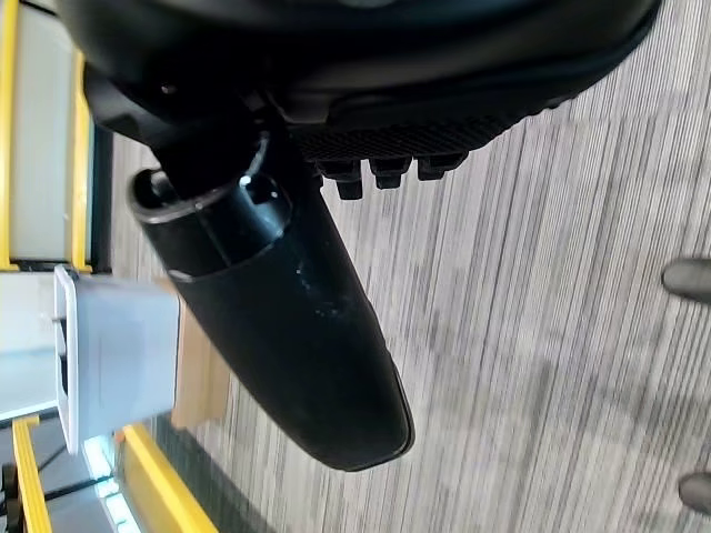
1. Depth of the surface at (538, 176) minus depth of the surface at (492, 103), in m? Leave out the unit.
0.470
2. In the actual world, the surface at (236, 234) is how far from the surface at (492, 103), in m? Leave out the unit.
0.050
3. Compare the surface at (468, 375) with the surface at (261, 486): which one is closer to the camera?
surface at (468, 375)
